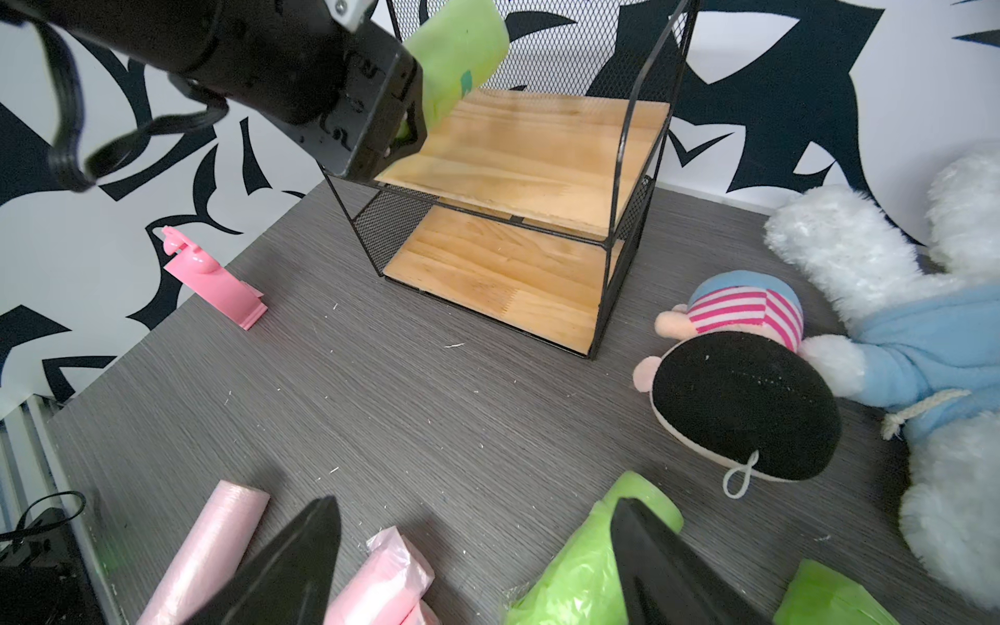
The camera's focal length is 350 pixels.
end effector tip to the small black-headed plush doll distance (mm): 220
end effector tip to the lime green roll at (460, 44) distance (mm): 263
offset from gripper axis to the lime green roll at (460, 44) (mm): left by 17, up by 135
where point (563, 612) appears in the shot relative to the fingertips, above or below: below
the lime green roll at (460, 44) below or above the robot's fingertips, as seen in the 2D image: above
